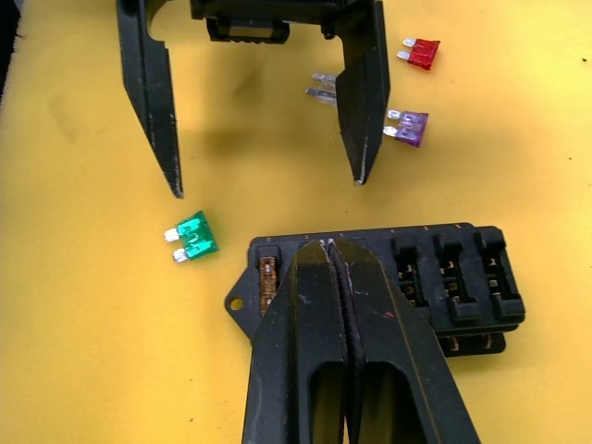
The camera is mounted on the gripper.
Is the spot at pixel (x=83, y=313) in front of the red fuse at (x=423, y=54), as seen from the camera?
Yep
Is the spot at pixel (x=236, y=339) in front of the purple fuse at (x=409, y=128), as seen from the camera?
Yep
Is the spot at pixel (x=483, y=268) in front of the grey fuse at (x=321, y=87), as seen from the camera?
Yep
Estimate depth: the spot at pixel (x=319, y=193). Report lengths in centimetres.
Around 15.8 centimetres
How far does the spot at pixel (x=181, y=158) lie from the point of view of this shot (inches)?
Around 6.4 inches
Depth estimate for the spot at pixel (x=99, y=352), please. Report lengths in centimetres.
Around 13.2 centimetres
